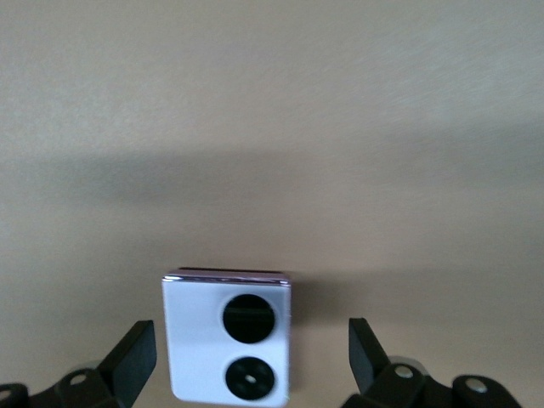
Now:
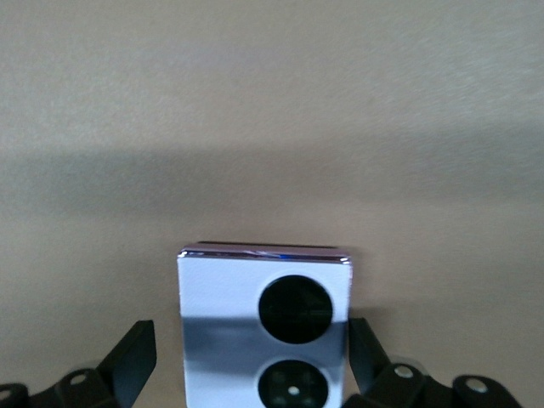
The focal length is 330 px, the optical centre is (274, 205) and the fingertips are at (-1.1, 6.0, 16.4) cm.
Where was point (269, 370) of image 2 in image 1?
[231, 364]
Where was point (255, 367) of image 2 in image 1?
[221, 362]
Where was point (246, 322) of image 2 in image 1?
[213, 329]
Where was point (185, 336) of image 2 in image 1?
[170, 339]
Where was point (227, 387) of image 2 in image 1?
[201, 377]
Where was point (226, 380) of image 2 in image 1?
[200, 372]
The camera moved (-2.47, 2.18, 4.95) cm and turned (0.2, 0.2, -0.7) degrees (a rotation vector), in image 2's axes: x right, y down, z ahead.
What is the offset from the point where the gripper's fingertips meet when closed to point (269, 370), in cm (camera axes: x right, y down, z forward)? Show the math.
Same point in image 1: (231, 364)
Lens distortion: small
With the camera's turn undone = (231, 364) rotated by (-0.2, -0.2, 0.7) degrees = (228, 365)
Shift in x = 228 - 269 = -41 px
Pixels from centre = 228 - 274 = -46 px
Depth = (focal length * move right - pixels from centre * move ahead) / shift = (330 * (-2.47) - (-46) * 4.95) / (-41) = (-815.1 - (-227.7)) / (-41) = -587.4 / (-41) = 14.3 cm
Right of the camera = (x - centre x) * depth / focal length = (269 - 274) * 14.3 / 330 = -0.2 cm
Down from the camera = (y - centre y) * depth / focal length = (370 - 205) * 14.3 / 330 = 7.2 cm
Offset = (right, down, depth) - fingertips = (-0.2, 7.2, 14.3) - (-1.1, 6.0, 16.4) = (0.9, 1.2, -2.1) cm
Between the fingers? yes
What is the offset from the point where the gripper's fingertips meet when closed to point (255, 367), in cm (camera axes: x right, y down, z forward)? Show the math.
Same point in image 1: (221, 362)
Lens distortion: small
With the camera's turn undone = (221, 362) rotated by (-0.2, -0.2, 0.7) degrees = (218, 363)
Shift in x = 218 - 255 = -37 px
Pixels from centre = 218 - 274 = -56 px
Depth = (focal length * move right - pixels from centre * move ahead) / shift = (330 * (-2.47) - (-56) * 4.95) / (-37) = (-815.1 - (-277.2)) / (-37) = -537.9 / (-37) = 14.5 cm
Right of the camera = (x - centre x) * depth / focal length = (255 - 274) * 14.5 / 330 = -0.8 cm
Down from the camera = (y - centre y) * depth / focal length = (367 - 205) * 14.5 / 330 = 7.1 cm
Offset = (right, down, depth) - fingertips = (-0.8, 7.1, 14.5) - (-1.1, 6.0, 16.4) = (0.3, 1.1, -1.9) cm
Between the fingers? yes
